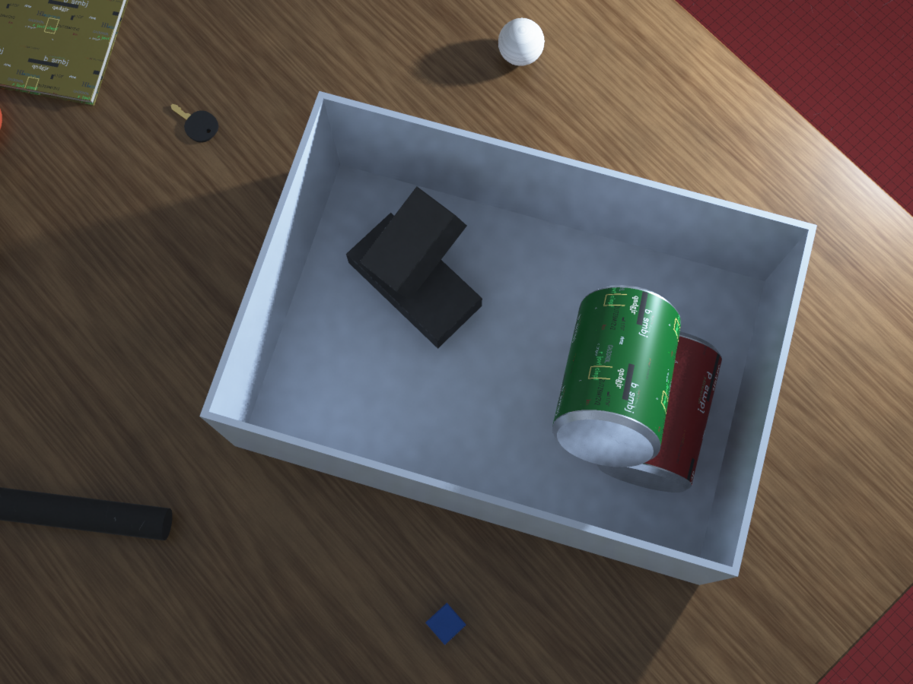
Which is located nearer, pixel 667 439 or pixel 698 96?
pixel 667 439

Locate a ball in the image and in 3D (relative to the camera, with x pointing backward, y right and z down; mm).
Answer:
(521, 42), at (-913, 55, -254)

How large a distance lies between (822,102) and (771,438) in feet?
4.186

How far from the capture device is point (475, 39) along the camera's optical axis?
95.6 cm

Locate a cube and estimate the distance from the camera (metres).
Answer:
(445,623), 0.802 metres

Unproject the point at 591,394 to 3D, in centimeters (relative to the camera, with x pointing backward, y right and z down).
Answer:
(-71.3, 8.9, 3.5)

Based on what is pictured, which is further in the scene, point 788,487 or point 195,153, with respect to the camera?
point 195,153

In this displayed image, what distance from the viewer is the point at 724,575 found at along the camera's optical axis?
730 mm

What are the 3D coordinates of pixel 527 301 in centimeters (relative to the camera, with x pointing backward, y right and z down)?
(-88.8, 5.9, -3.4)

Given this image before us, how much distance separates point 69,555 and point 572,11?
62.7 centimetres

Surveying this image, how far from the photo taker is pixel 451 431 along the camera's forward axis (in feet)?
2.820

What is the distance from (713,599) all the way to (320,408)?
13.41 inches

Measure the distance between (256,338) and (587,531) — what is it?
0.287 meters

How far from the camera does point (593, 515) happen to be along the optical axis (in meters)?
0.841

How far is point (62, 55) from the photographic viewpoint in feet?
3.093

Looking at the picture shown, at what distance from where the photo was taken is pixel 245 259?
0.902m

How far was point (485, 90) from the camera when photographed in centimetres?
94.2

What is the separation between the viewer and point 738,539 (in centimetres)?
72.2

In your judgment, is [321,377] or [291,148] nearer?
[321,377]
